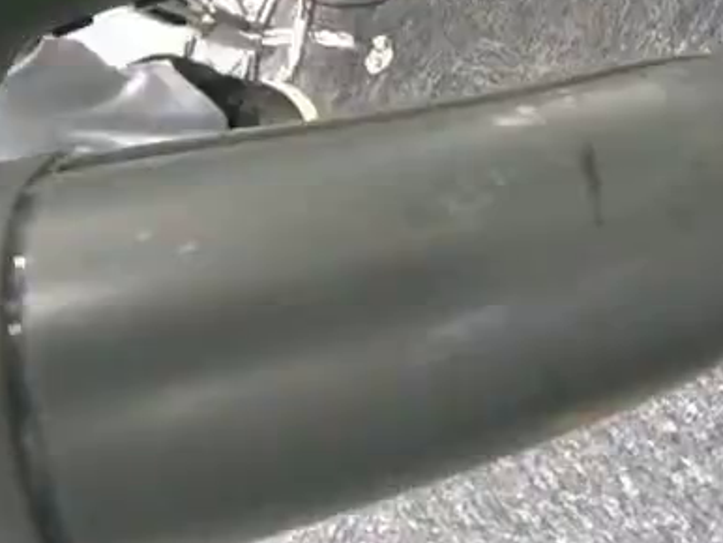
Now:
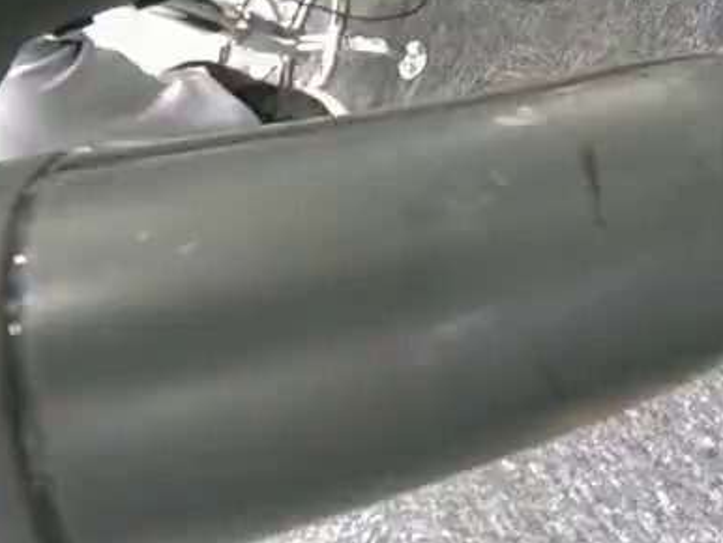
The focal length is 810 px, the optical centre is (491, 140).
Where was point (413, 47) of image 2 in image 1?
[379, 42]
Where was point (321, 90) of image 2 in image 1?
[287, 84]
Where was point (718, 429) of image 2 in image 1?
[680, 414]
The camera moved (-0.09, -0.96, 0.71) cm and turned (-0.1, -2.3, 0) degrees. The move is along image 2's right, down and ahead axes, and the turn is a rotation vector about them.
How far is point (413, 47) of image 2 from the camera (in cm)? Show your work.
Same point in image 1: (379, 42)
Lens distortion: small
With the camera's turn undone = (379, 42) rotated by (0.1, 2.3, 0) degrees = (412, 41)
Shift in y = 41 − 47 = -6 px, too small to triangulate
Estimated depth ≈ 100.9 cm
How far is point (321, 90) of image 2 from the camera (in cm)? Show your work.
Same point in image 1: (287, 84)
Lens distortion: small
With the camera's turn undone = (287, 84) rotated by (0.1, 2.3, 0) degrees = (321, 83)
Shift in y = 83 − 90 = -7 px, too small to triangulate
Estimated depth ≈ 107.7 cm
